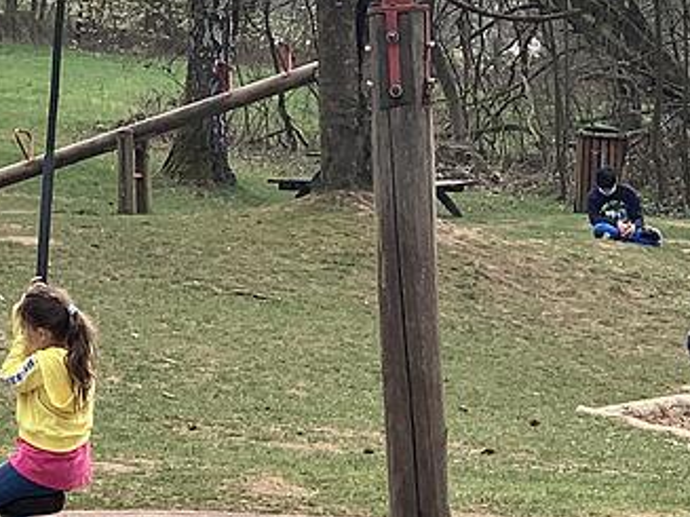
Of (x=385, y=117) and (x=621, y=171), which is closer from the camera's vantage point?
(x=385, y=117)

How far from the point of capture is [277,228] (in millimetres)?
21967

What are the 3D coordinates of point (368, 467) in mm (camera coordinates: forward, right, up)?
(13295, 133, -1201)

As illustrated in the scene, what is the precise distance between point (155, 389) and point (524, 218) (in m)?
12.1

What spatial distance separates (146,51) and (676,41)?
19271 millimetres

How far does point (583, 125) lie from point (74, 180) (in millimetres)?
7134

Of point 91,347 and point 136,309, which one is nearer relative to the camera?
point 91,347

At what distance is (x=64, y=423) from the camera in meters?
8.37

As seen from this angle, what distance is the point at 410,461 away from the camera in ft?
29.1

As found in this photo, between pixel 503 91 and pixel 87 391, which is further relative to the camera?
pixel 503 91

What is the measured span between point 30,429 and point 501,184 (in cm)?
2534

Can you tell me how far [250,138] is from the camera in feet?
123

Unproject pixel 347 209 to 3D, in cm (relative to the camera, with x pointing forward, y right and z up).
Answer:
(2266, 2, 48)

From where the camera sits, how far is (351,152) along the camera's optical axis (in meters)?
23.1

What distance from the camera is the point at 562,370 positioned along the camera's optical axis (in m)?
18.3

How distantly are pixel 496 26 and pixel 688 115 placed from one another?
12.3ft

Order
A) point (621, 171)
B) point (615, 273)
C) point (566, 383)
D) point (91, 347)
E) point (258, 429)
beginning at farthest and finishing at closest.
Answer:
point (621, 171) > point (615, 273) > point (566, 383) > point (258, 429) > point (91, 347)

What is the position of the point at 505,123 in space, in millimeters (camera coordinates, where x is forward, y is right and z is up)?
(35231, 2443, 2057)

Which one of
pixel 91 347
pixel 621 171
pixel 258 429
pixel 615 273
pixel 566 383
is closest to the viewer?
pixel 91 347

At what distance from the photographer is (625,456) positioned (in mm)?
14371

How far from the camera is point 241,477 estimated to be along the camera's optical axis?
12.6 metres

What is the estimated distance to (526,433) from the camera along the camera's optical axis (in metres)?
15.2

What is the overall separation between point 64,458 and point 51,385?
279 mm
